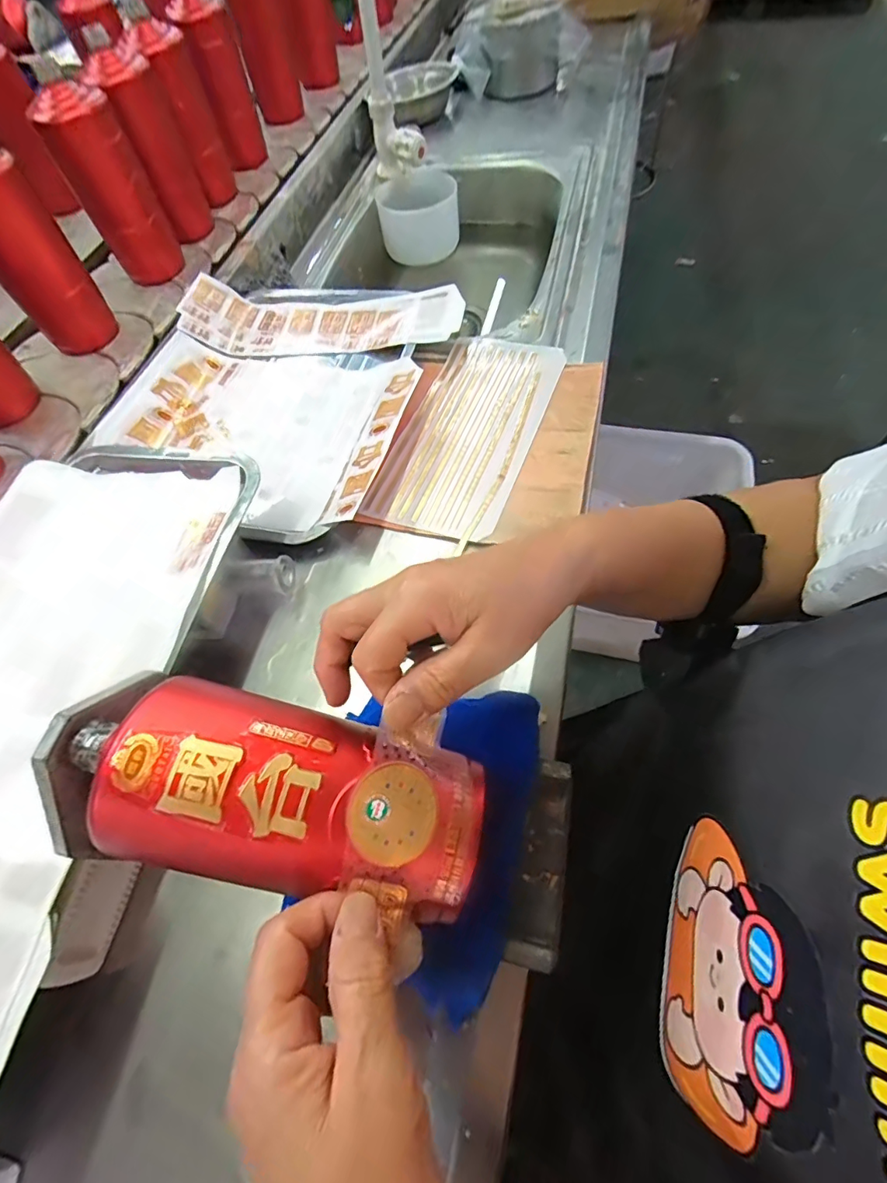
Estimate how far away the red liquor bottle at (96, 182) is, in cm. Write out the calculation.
Opposite edges: (52, 82), (172, 280)
Physical size: about 26.5 cm
Size in the image = sqrt((172 - 52)^2 + (280 - 82)^2) = 232 px
Focal length: about 490 px
Depth = focal length * physical size / size in the image = 490 * 26.5 / 232 = 56.0 cm
